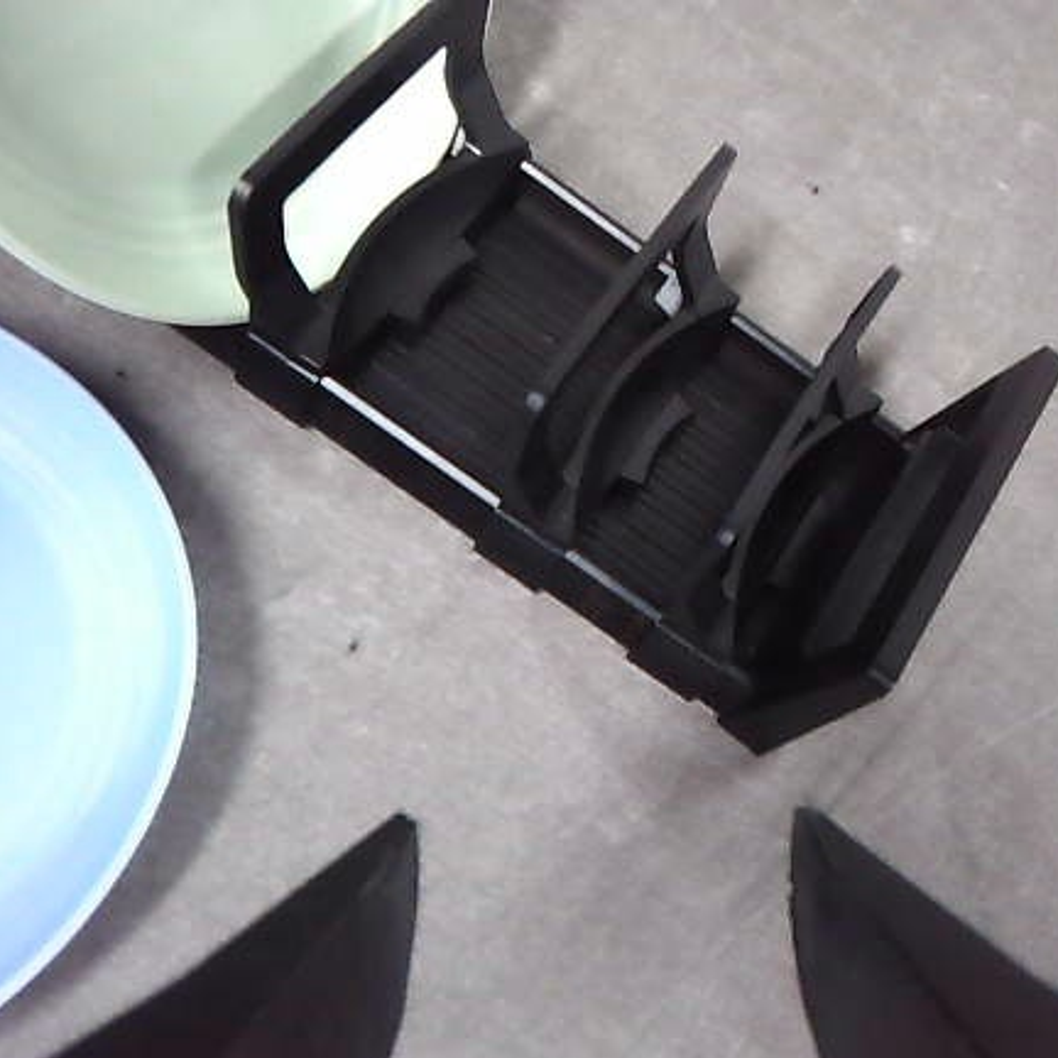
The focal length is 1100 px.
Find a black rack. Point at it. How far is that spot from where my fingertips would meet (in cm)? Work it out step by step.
Where the fingertips would meet: pixel (611, 849), depth ≈ 12.3 cm
Black rack: pixel (552, 373), depth ≈ 26.3 cm
Ahead = object depth − fingertip depth = 26.3 − 12.3 = 14.0 cm
Right of the fingertips ≈ -1.3 cm
Down from the fingertips ≈ -8.0 cm
Total distance = √(ahead² + right² + down²) = √(14.0² + (-1.3)² + (-8.0)²) = 16.2 cm
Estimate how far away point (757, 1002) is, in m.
0.303
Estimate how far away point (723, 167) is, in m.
0.302
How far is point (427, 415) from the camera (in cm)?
32.6
